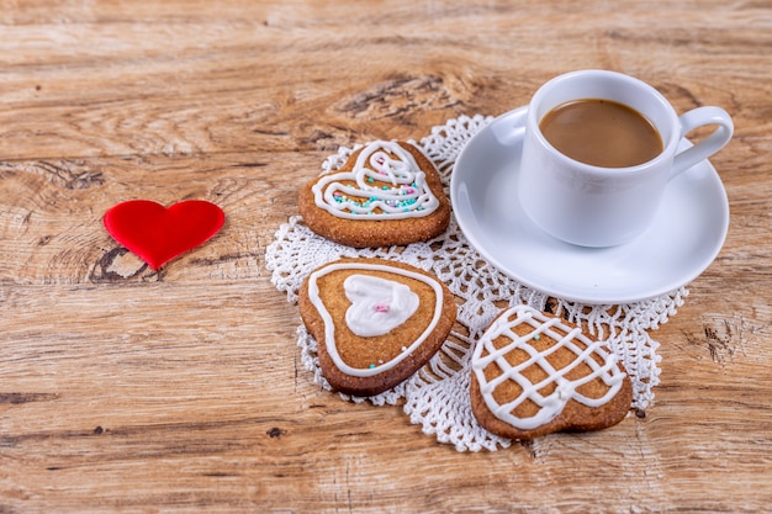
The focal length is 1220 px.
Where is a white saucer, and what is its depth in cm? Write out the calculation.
Pixel: (581, 265)
Endpoints: (450, 199), (714, 258)
Size in the image = √((714 − 450)² + (258 − 199)²) = 271 px
Actual size ≈ 13.3 cm
Depth = focal length × actual size ÷ size in the image = 1220 × 13.3 ÷ 271 = 59.9 cm
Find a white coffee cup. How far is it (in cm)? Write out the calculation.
Pixel: (607, 189)
Endpoints: (523, 208), (718, 107)
Size in the image = √((718 − 523)² + (208 − 107)²) = 220 px
Actual size ≈ 10.5 cm
Depth = focal length × actual size ÷ size in the image = 1220 × 10.5 ÷ 220 = 58.2 cm
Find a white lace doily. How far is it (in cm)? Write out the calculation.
Pixel: (476, 308)
Endpoints: (273, 242), (657, 375)
Size in the image = √((657 − 273)² + (375 − 242)²) = 406 px
Actual size ≈ 19.7 cm
Depth = focal length × actual size ÷ size in the image = 1220 × 19.7 ÷ 406 = 59.2 cm
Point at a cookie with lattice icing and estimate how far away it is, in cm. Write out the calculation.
Pixel: (545, 377)
Endpoints: (471, 363), (632, 396)
Size in the image = √((632 − 471)² + (396 − 363)²) = 164 px
Actual size ≈ 7.4 cm
Depth = focal length × actual size ÷ size in the image = 1220 × 7.4 ÷ 164 = 55.0 cm
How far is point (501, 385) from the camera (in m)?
0.545
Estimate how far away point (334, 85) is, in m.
0.700
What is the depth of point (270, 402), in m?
0.559
